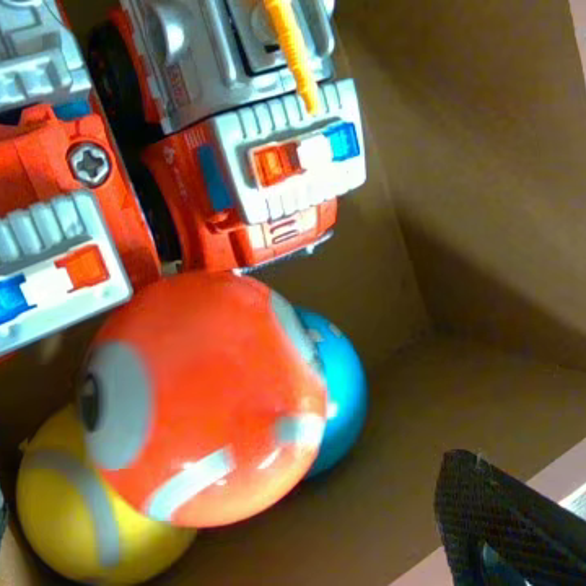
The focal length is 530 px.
> To reach the red ball at 202,401, which is stationary, would the blue ball at 337,355 move closer to the camera or farther from the camera?
closer
> To get to the red ball at 202,401 in this view, which way must the blue ball at 337,355 slide, left or right?
left
> In the photo, does the yellow ball at 98,542 lie right or left of the blue ball at 337,355?
left
> Does moving the gripper forward 8 centimeters result in the fingertips stopping short of the yellow ball at 98,542?
No.
> In image coordinates, must the blue ball at 337,355 move up or down to reach the yellow ball at 98,542?
down
